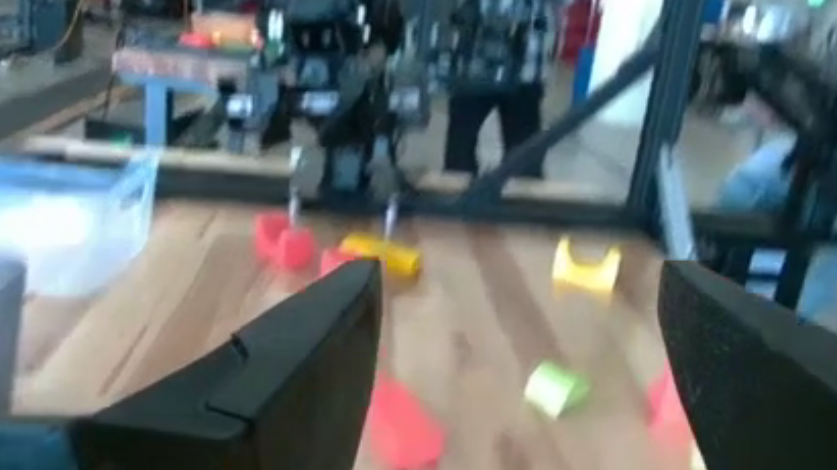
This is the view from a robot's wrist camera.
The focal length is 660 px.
Left/right offset of the green block at x=556, y=391 with respect to the end effector? 44 millimetres right
Tool tip moves 200 millimetres along its heading. Still short of the green block at x=556, y=391 afterwards? Reply YES or NO. YES
wrist cam: the green block at x=556, y=391 above or below the jaws' center line, how far 228 millimetres down
